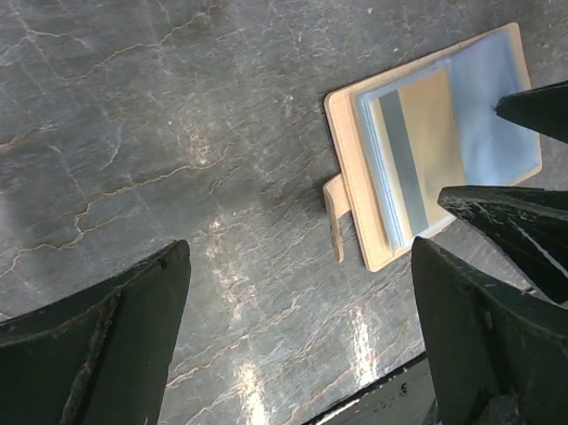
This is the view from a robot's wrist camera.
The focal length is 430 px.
> Kindly provide the distance between the spot at [24, 20] and the spot at [358, 263]. Measure in inches.
That's roughly 7.4 inches.
> Looking at this photo, is the spot at [24, 20] or the spot at [358, 263] farther from where the picture was taken?
The spot at [358, 263] is further.
> Which is nearer to us in this shot, the spot at [0, 154] or the spot at [230, 267]?
The spot at [0, 154].
> how far apart the spot at [230, 267] and the spot at [3, 272]
Measure in inches.
Looks like 3.5 inches.
